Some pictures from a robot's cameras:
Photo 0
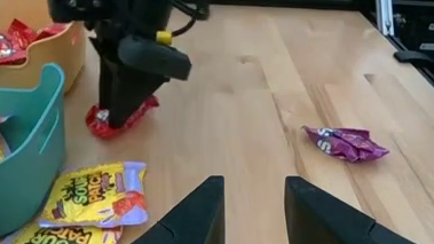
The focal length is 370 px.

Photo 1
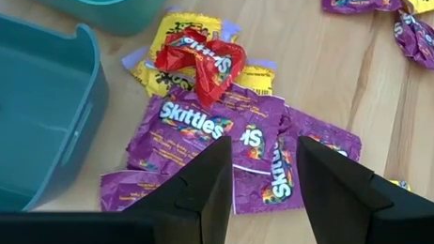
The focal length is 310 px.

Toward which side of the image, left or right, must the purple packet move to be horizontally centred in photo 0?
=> left
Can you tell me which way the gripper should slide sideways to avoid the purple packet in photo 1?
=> left
